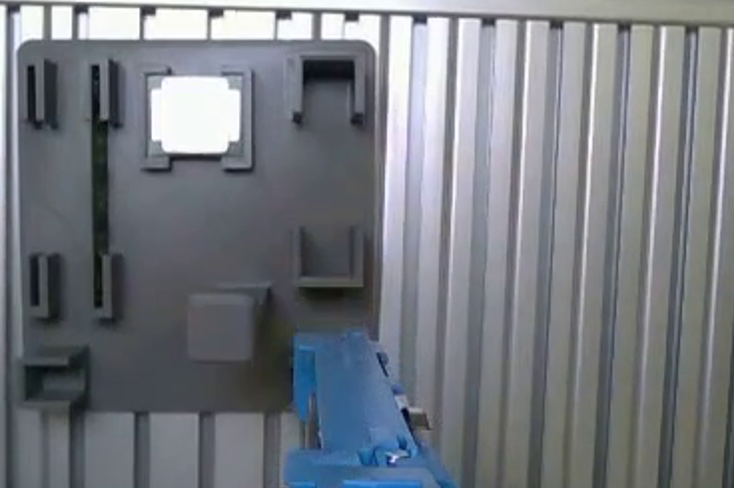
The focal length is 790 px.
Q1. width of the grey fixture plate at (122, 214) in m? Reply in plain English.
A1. Around 0.209 m, I'd say.

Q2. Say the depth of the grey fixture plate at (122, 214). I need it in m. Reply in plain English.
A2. The camera is 0.459 m from the grey fixture plate at (122, 214).

